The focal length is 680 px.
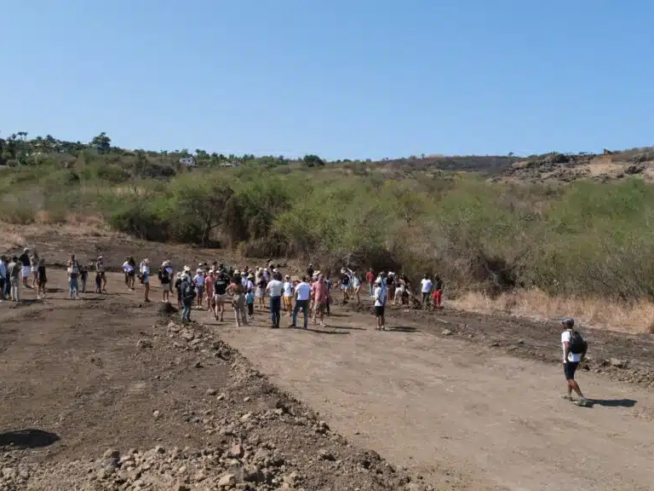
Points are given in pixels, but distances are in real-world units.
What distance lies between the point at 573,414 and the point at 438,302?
13831 mm

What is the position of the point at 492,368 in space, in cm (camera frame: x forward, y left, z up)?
(1568, -378, -281)

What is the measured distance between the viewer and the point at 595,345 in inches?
738

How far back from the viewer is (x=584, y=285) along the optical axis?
24859 millimetres

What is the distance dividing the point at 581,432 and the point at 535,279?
17.2 m

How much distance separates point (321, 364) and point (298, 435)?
6.08 metres

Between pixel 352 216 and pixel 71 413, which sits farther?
pixel 352 216

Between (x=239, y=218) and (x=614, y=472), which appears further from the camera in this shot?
(x=239, y=218)

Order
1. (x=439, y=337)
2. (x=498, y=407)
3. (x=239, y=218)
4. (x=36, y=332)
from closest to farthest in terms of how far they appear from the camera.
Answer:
(x=498, y=407) < (x=36, y=332) < (x=439, y=337) < (x=239, y=218)

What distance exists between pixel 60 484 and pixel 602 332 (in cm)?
1779

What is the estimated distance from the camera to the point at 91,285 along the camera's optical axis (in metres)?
28.0

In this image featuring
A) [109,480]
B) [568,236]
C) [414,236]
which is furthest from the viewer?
[414,236]

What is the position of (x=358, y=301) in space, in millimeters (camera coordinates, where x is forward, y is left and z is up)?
(26559, -1206, -2170)

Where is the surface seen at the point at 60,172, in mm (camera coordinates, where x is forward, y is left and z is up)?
(65374, 25872, 7056)

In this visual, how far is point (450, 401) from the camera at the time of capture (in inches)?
495

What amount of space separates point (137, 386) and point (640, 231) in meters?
19.4

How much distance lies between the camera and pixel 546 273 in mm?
27171

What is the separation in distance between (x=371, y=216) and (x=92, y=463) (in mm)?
26921

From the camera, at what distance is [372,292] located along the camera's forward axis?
93.1ft

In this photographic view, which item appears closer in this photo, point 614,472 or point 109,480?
point 109,480

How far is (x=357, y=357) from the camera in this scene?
16198mm

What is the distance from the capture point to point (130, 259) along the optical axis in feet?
86.7

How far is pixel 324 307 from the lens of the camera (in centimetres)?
2146
